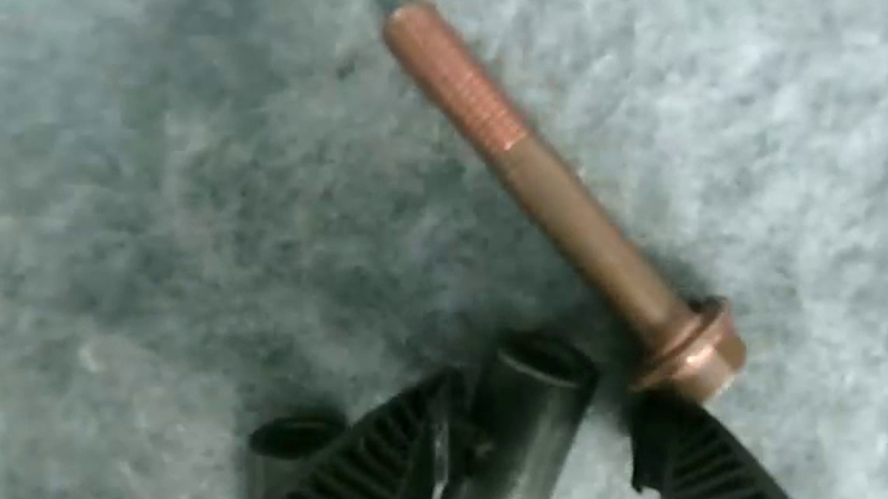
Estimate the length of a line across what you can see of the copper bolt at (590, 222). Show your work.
Actual size ≈ 8.0 cm
Opposite edges: (434, 8), (716, 393)
Size in the image = √((716 − 434)² + (393 − 8)²) = 477 px
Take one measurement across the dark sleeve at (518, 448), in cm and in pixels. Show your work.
Actual size ≈ 1.7 cm
Opposite edges: (468, 428), (562, 467)
Size in the image = √((562 − 468)² + (467 − 428)²) = 102 px
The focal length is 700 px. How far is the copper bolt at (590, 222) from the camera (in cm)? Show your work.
Depth = focal length × actual size ÷ size in the image = 700 × 8.0 ÷ 477 = 11.7 cm
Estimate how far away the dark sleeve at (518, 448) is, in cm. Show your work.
Depth = focal length × actual size ÷ size in the image = 700 × 1.7 ÷ 102 = 11.7 cm
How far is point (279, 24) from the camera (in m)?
0.126
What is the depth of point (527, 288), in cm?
13.2
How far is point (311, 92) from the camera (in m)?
0.128
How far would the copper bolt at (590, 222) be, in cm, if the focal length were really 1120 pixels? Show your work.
Depth = focal length × actual size ÷ size in the image = 1120 × 8.0 ÷ 477 = 18.8 cm
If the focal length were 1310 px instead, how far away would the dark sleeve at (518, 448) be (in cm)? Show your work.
Depth = focal length × actual size ÷ size in the image = 1310 × 1.7 ÷ 102 = 21.8 cm
